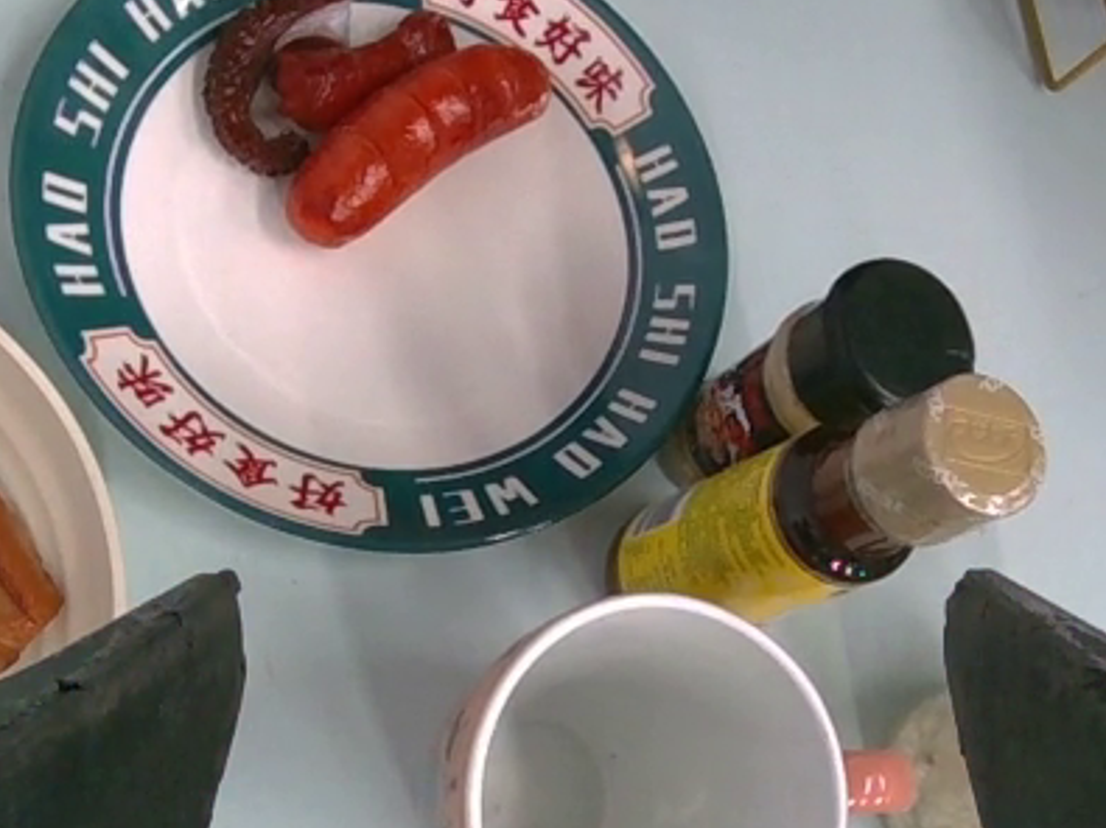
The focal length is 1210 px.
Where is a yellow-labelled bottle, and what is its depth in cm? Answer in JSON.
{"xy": [816, 516], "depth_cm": 25.5}
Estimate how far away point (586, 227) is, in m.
0.38
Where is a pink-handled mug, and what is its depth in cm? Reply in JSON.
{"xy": [651, 776], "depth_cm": 30.2}
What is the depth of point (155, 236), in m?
0.33
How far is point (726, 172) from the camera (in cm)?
40.8
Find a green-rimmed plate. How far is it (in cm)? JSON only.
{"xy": [410, 390], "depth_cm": 34.2}
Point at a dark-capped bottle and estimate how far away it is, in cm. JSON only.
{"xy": [863, 348], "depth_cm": 27.8}
